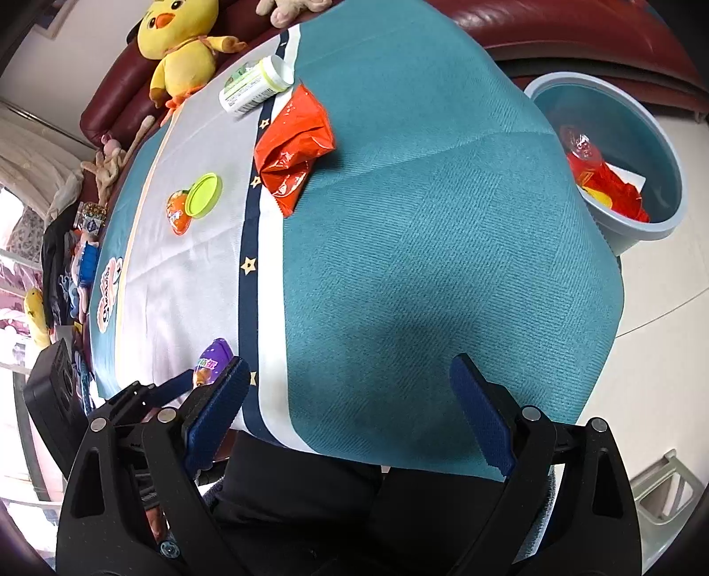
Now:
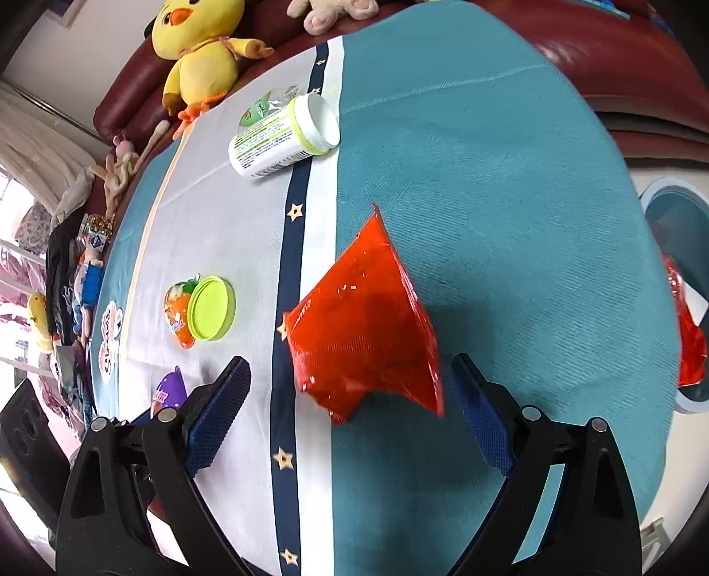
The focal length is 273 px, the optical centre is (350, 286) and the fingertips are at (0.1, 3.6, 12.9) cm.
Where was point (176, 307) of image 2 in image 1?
[176, 203]
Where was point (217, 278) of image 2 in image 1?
[210, 174]
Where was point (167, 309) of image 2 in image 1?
[170, 206]
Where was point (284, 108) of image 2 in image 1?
[256, 65]
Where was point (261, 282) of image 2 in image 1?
[241, 167]
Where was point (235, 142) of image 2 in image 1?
[223, 91]
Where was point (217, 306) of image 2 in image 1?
[208, 190]
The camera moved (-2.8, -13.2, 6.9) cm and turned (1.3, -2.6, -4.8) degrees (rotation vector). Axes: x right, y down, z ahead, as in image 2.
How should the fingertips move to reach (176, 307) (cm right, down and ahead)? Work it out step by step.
In image 1: (176, 203)
Lens distortion: too large to triangulate
Estimated depth ≈ 21.6 cm
Right of the camera ≈ -16.2 cm
Down from the camera ≈ 2.0 cm
Offset = (right, down, depth) − fingertips = (-16.2, 2.0, 21.6) − (0.1, 3.6, 12.9) = (-16.3, -1.6, 8.7) cm
Would the fingertips close on that exact spot? no
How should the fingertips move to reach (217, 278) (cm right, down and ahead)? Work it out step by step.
In image 1: (210, 174)
Lens distortion: too large to triangulate
Estimated depth ≈ 21.1 cm
Right of the camera ≈ -11.2 cm
Down from the camera ≈ -0.6 cm
Offset = (right, down, depth) − fingertips = (-11.2, -0.6, 21.1) − (0.1, 3.6, 12.9) = (-11.3, -4.2, 8.2) cm
Would the fingertips close on that exact spot? no
